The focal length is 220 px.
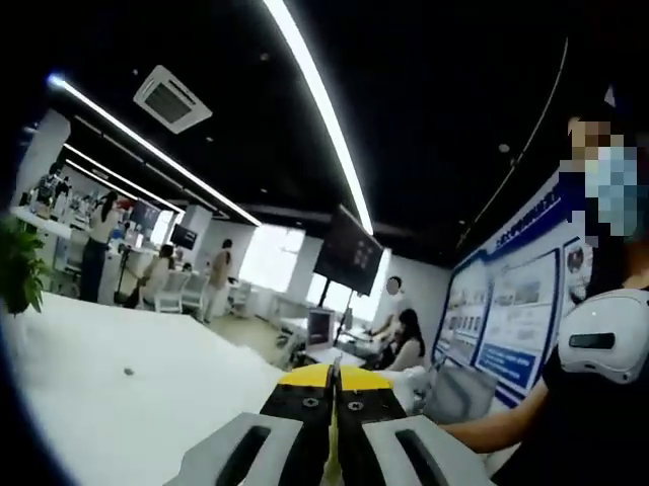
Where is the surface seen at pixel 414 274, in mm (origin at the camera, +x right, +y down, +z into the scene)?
(1794, 224, 4657)

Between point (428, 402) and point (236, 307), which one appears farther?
point (236, 307)

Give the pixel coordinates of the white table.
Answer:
[122,404]

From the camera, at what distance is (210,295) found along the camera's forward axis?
3369 millimetres

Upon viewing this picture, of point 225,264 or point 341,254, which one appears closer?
point 341,254

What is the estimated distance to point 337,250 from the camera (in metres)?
1.044

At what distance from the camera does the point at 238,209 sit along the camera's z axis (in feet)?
15.509

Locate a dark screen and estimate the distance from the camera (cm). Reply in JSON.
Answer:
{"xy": [349, 250], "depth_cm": 112.2}

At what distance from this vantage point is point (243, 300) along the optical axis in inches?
184.81

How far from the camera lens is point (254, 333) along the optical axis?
12.037 feet

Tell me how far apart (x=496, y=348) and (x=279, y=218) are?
5.061m

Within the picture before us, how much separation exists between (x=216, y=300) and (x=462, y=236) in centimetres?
466.4

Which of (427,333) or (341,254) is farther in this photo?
(427,333)

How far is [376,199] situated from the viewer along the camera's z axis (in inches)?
124.11

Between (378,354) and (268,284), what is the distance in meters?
3.960

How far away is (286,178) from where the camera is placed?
126.68 inches

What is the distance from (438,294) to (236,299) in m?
4.560

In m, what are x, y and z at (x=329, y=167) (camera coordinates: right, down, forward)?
(-0.084, -1.310, 2.673)

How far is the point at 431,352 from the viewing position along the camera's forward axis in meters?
3.864
